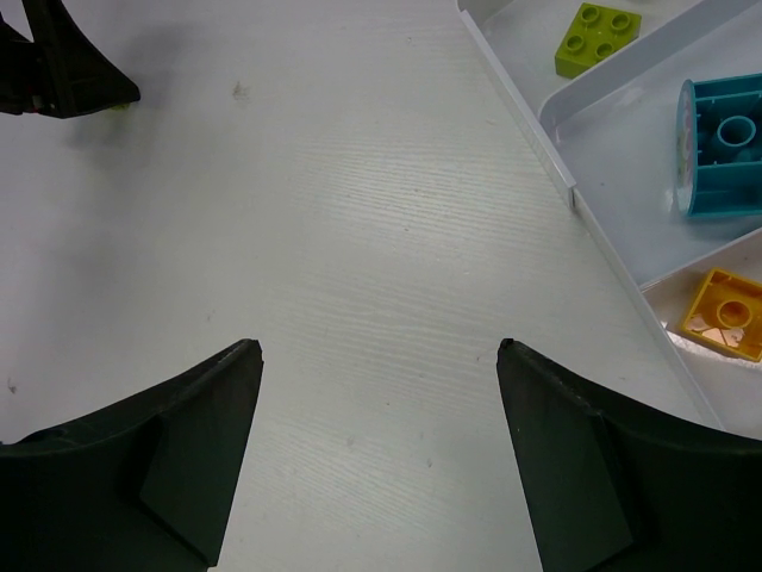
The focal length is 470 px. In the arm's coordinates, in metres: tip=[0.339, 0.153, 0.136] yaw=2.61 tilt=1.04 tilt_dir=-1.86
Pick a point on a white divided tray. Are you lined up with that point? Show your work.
White divided tray: at (619, 155)
Going straight down, the gripper lands at: (471, 348)
Gap right in the image ≈ 0.084 m
Gap up in the image ≈ 0.099 m
Image right, in the arm's axes = (cos(yaw), sin(yaw)) = (cos(2.61), sin(2.61)) = (-0.862, 0.507)
Image up, in the arm's axes = (-sin(yaw), cos(yaw)) = (-0.507, -0.862)
Move = gap right × image right + gap up × image up = 0.084 × (-0.862, 0.507) + 0.099 × (-0.507, -0.862) = (-0.123, -0.043) m
Target = tip + move = (0.339, 0.153) + (-0.123, -0.043) = (0.216, 0.110) m
Length of the move = √((-0.123)² + (-0.043)²) = 0.130 m
Lined up (within 0.02 m)? 0.130 ≥ 0.02, so no
